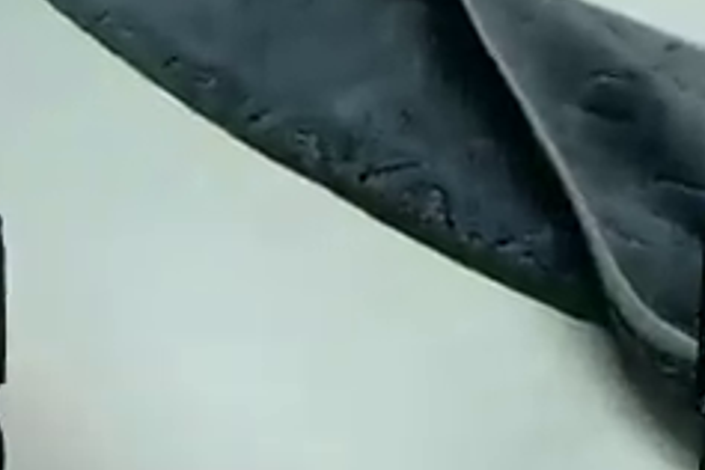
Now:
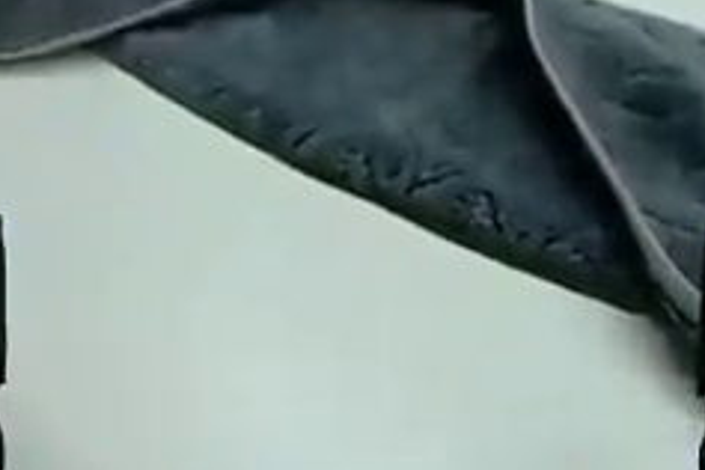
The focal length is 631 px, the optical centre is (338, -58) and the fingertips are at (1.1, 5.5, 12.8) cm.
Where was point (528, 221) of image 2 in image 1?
[479, 220]
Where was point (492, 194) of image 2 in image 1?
[445, 189]
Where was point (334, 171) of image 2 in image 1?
[287, 151]
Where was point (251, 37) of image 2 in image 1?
[209, 7]
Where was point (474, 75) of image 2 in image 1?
[431, 65]
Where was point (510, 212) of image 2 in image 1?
[462, 209]
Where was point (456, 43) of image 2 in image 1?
[414, 30]
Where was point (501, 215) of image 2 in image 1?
[453, 212]
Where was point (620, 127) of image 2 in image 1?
[577, 129]
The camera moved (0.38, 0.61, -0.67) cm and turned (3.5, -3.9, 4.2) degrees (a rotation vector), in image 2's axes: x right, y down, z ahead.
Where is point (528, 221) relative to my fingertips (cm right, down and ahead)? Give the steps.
Match in image 1: (479, 220)
Lens distortion: too large to triangulate
Estimated depth ≈ 17.6 cm
Right of the camera ≈ 5.9 cm
Down from the camera ≈ 8.7 cm
From the fingertips = (right, down, depth) - fingertips = (5.9, 8.7, 17.6) - (1.1, 5.5, 12.8) = (4.8, 3.2, 4.8) cm
Is that point where the fingertips would close? no
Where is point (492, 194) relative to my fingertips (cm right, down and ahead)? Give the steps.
Match in image 1: (445, 189)
Lens distortion: too large to triangulate
Estimated depth ≈ 18.8 cm
Right of the camera ≈ 5.0 cm
Down from the camera ≈ 8.2 cm
From the fingertips = (right, down, depth) - fingertips = (5.0, 8.2, 18.8) - (1.1, 5.5, 12.8) = (3.9, 2.7, 6.0) cm
Is that point where the fingertips would close? no
